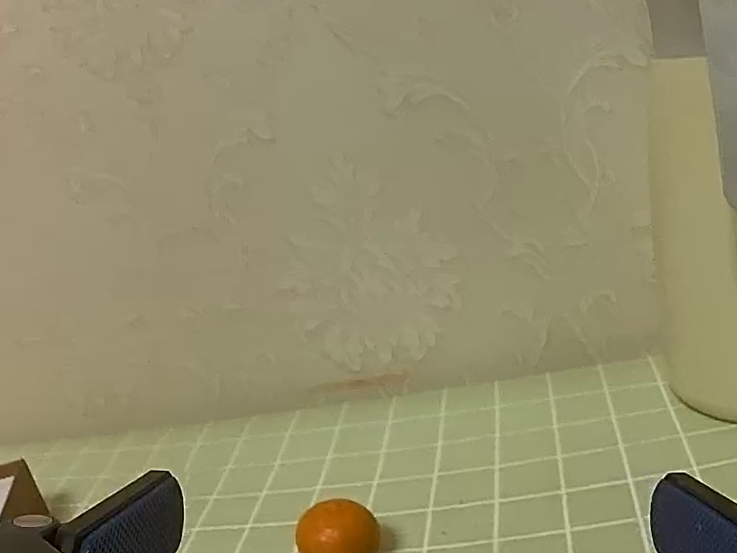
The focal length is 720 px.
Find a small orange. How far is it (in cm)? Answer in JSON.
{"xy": [336, 532], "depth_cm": 34.5}
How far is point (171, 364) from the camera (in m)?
0.57
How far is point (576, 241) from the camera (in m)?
0.51
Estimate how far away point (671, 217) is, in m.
0.39
